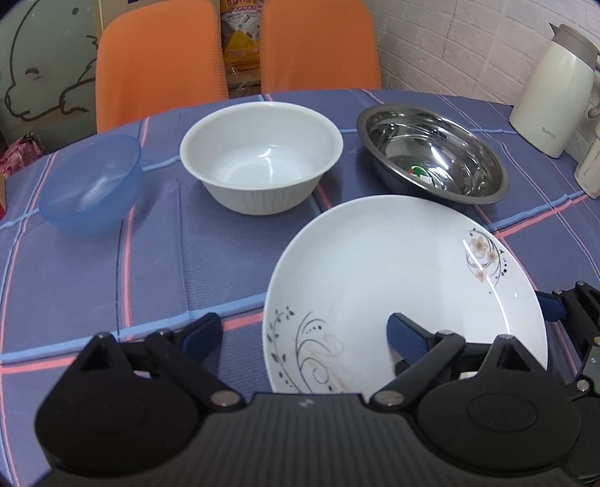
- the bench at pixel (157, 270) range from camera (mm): 168
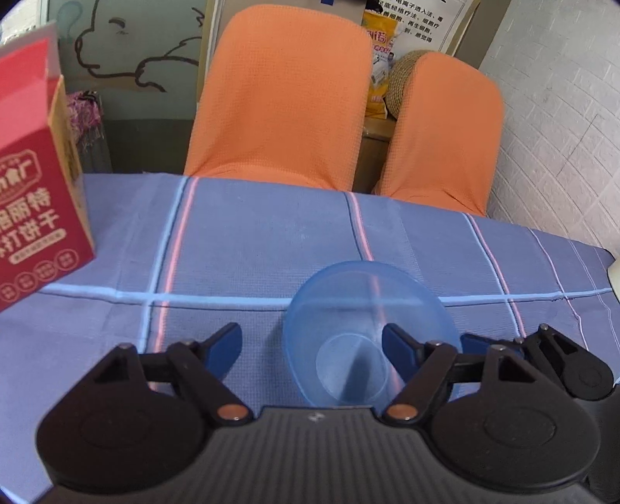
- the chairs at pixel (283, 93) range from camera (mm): 541
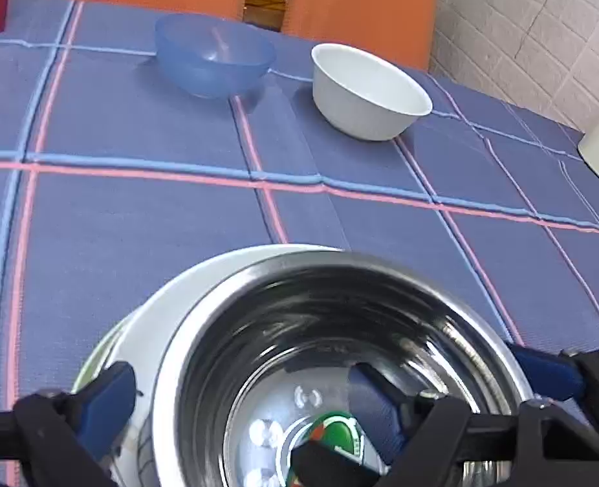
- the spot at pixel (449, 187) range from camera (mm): 414
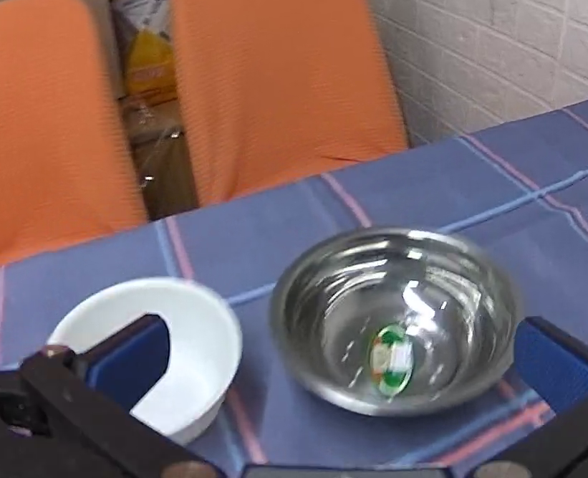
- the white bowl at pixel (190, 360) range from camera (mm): 322
